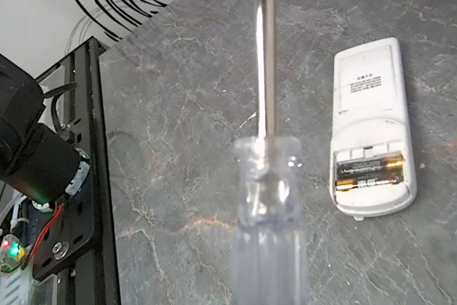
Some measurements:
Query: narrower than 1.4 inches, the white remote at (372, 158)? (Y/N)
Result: N
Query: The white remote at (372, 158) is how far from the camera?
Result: 10.9 inches
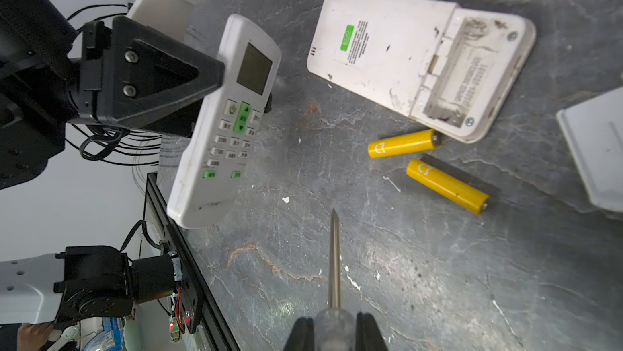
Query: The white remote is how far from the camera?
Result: 7.6 inches
